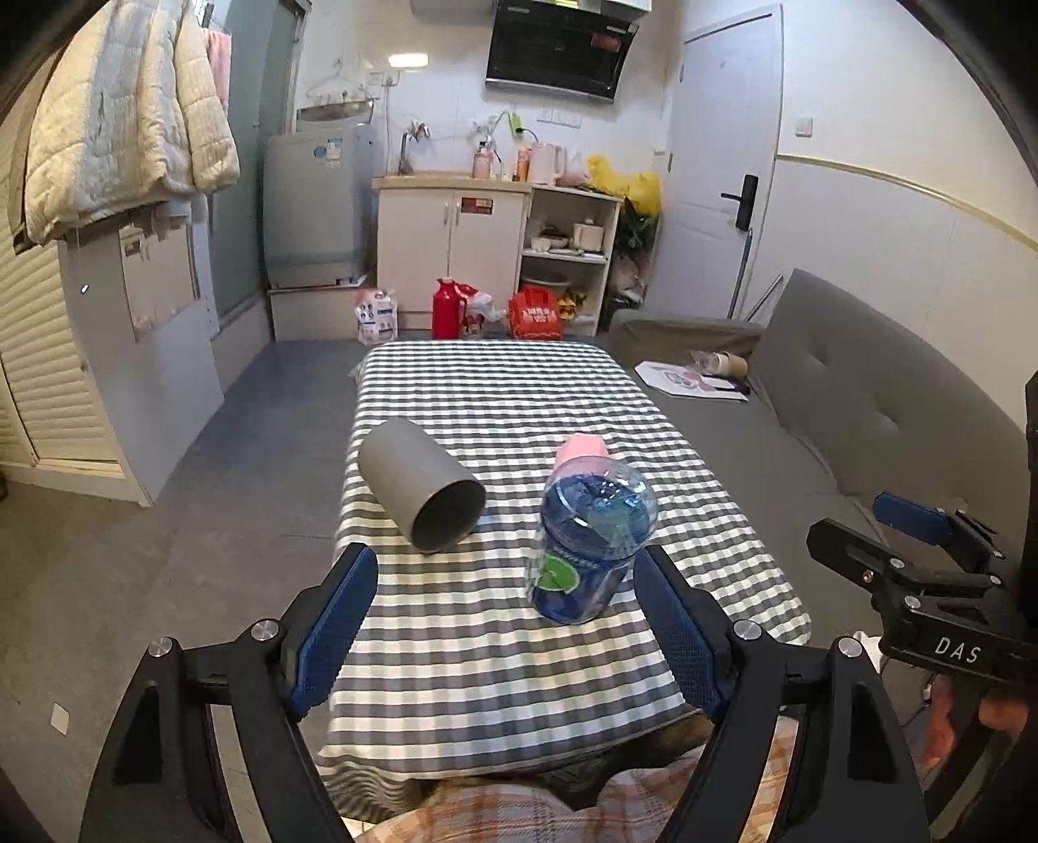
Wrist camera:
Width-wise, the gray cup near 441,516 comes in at 66 millimetres.
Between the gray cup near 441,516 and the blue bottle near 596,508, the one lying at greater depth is the gray cup.
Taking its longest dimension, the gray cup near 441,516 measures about 116 millimetres.
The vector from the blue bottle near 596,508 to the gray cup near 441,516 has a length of 155 millimetres.
